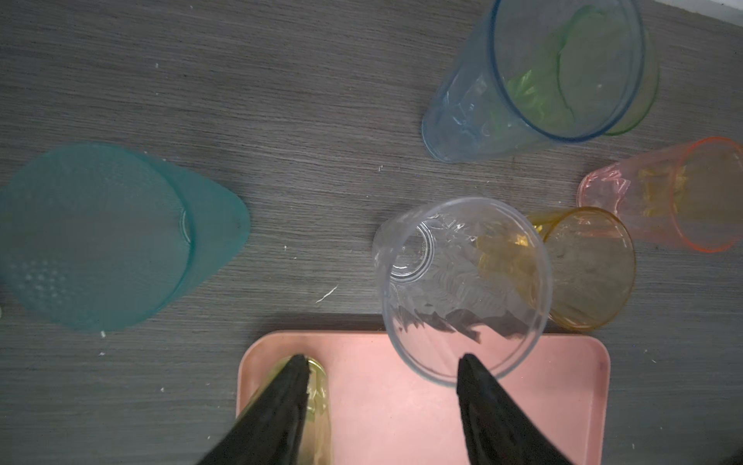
**Toward which side of the frame must the pink tray at (396, 420) be moved to get to the tall frosted teal tumbler at (117, 228)? Say left or right.**
Left

**Is the short pink tumbler at (671, 191) farther from the gripper's fingertips than 6 inches, taking the shortest straight path? Write 1 for yes and 0 for no.**
1

**Is the short pink tumbler at (671, 191) farther from the camera or closer to it than the tall frosted teal tumbler at (117, 228)?**
Farther

**When the tall frosted teal tumbler at (117, 228) is moved over to the pink tray at (396, 420), does it end up farther from the camera or closer to it?**
Farther

